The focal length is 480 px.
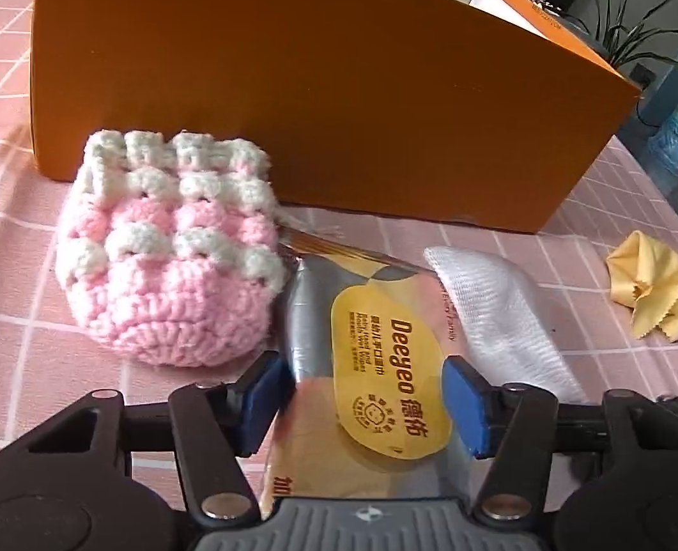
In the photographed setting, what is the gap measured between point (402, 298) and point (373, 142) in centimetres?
7.6

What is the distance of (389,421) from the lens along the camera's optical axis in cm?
14.7

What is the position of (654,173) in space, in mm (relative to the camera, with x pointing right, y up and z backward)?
(1459, 463, -1833)

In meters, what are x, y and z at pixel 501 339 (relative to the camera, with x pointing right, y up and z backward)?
(0.067, -0.027, -0.190)

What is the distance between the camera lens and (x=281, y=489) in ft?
0.412

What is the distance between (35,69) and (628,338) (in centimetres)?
34.0

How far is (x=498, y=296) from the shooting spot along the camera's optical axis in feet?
0.652

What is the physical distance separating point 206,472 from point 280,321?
95 mm

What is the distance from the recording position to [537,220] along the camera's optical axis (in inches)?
11.01

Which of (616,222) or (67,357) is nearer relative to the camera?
(67,357)

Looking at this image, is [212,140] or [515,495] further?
[212,140]

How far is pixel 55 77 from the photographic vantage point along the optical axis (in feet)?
0.497

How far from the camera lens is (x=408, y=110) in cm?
20.0

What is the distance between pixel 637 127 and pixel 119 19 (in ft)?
8.479

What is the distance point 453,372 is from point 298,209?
129 mm

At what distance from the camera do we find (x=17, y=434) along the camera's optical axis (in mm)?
121

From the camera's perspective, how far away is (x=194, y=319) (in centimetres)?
14.4

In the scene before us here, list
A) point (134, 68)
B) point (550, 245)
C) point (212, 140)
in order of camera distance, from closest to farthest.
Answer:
point (134, 68), point (212, 140), point (550, 245)

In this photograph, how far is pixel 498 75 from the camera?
19.1cm

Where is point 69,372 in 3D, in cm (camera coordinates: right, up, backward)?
(-9.2, -3.4, -14.2)

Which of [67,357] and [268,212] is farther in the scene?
[268,212]

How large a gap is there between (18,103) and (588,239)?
1.259 feet

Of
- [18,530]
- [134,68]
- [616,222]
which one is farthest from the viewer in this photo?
[616,222]
